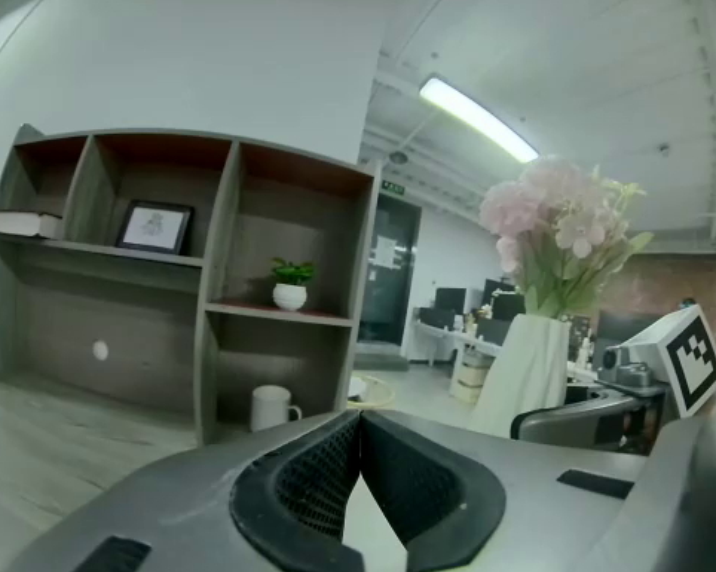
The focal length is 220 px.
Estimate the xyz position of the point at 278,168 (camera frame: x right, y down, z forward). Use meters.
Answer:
(-0.161, -0.243, 0.421)

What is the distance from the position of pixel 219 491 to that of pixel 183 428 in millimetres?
524

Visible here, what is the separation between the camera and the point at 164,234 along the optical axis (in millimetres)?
387

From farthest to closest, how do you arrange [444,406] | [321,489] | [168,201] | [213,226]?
[444,406] → [168,201] → [213,226] → [321,489]

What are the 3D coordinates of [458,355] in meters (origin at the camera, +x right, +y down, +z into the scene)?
(1.315, 0.900, 2.710)

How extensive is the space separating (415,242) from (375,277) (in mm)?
897

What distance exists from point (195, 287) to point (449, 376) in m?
3.803

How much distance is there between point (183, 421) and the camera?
0.372 meters

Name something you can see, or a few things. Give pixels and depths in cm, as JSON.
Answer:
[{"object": "small potted plant", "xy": [290, 286], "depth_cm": 40.3}]

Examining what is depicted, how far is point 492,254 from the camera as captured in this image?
402.0 cm

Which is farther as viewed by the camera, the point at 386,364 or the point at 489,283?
the point at 489,283

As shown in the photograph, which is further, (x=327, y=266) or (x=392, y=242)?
(x=392, y=242)

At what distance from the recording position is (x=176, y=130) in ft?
0.957

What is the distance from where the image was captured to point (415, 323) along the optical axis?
368.8cm

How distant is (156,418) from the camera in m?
0.346

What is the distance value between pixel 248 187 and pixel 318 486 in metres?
0.543

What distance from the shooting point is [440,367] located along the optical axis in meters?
3.833

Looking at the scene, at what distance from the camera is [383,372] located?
3.251 meters
